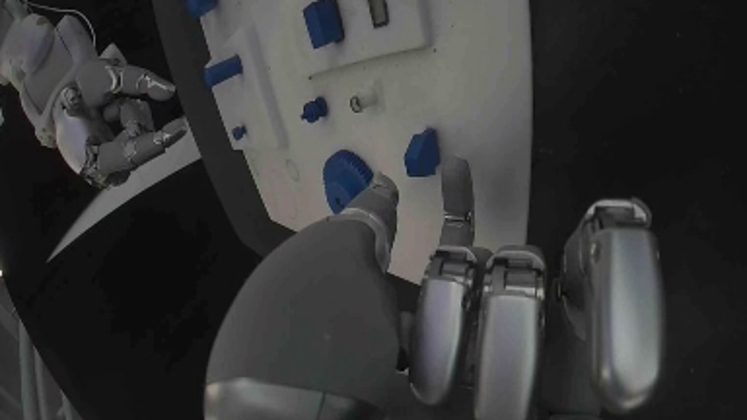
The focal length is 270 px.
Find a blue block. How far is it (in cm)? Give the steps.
Location: (321, 18)
Edges: (318, 0), (330, 43)
Span in the image = sqrt((330 - 318)^2 + (43 - 0)^2) = 45 px
Physical span: about 2.2 cm
Depth = focal length * physical span / span in the image = 270 * 2.2 / 45 = 13.2 cm
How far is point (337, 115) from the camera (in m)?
0.192
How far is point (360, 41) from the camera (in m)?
0.138
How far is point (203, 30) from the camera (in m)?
0.274
